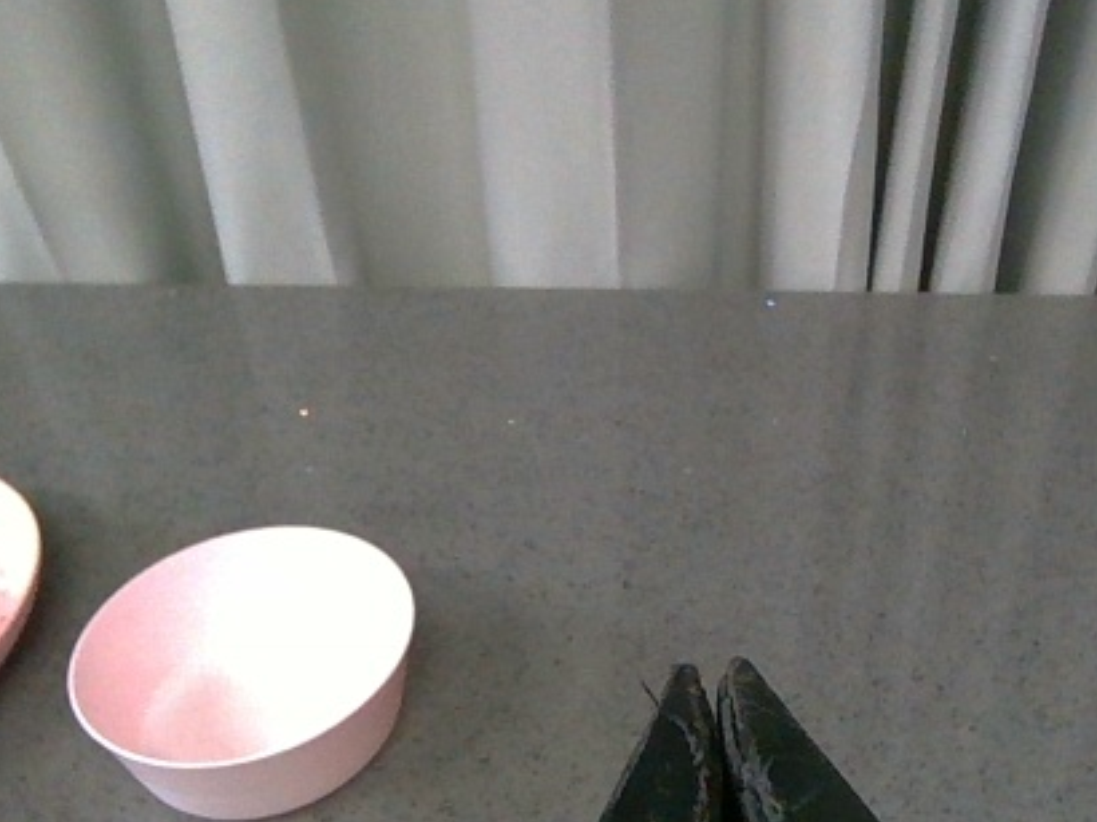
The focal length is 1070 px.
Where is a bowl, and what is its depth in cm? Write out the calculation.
Location: (247, 670)
Opposite edges: (139, 781), (374, 546)
Size in pixels = √((374 - 139)² + (781 - 546)²) = 332 px
True size ≈ 12.0 cm
Depth = focal length × true size / size in pixels = 1070 × 12.0 / 332 = 38.7 cm
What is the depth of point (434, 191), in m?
0.738
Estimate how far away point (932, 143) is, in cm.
66.2
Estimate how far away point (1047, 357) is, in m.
0.664
